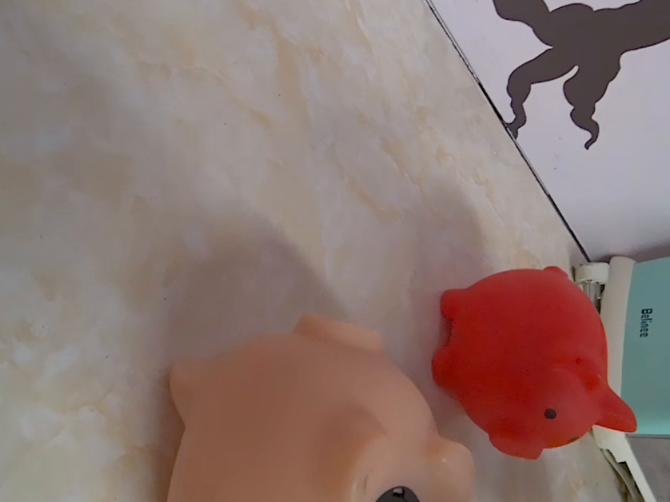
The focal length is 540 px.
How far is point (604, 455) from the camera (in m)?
0.607
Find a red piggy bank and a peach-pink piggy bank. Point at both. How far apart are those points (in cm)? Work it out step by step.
Red piggy bank: at (519, 364), depth: about 33.3 cm
Peach-pink piggy bank: at (317, 480), depth: about 16.0 cm
Difference in the image plane: about 12.9 cm
Depth difference = 33.3 - 16.0 = 17.3 cm
Total distance = sqrt(difference in the image plane^2 + depth difference^2) = sqrt(12.9^2 + 17.3^2) = 21.6 cm
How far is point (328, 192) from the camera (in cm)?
33.5
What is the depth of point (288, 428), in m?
0.171
